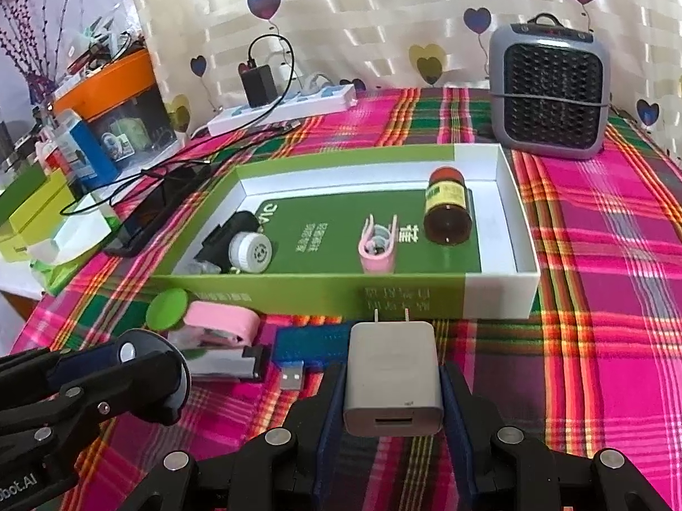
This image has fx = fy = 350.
1. How wide do my fingers need to spread to hold the red-capped brown bottle? Tell me briefly.
Just about 2.6 cm.
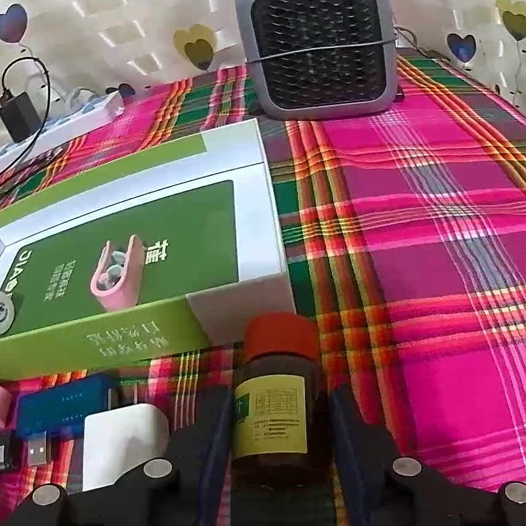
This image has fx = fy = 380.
2. How wide do my fingers need to spread to hold the brown bottle? Tell me briefly.
Just about 2.5 cm.
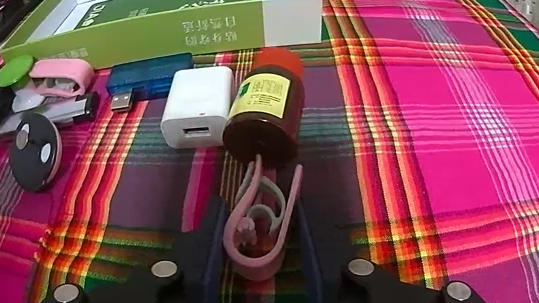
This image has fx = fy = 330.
3. How wide do my fingers need to spread to hold the small jar? Tell me briefly.
Just about 2.8 cm.
